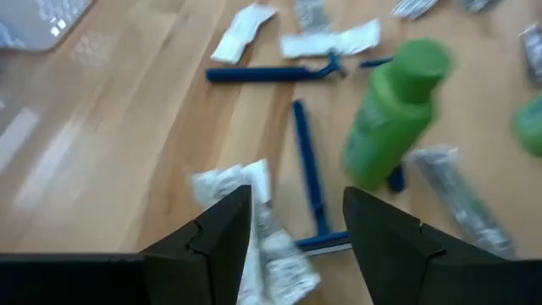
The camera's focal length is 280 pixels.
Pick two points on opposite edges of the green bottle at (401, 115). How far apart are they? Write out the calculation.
Real span ≈ 3.2 cm
Edge pixels: (363, 101), (426, 125)
Span in pixels = √((426 − 363)² + (125 − 101)²) = 67 px
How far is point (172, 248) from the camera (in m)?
0.060
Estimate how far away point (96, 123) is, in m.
0.214
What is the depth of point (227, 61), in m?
0.242
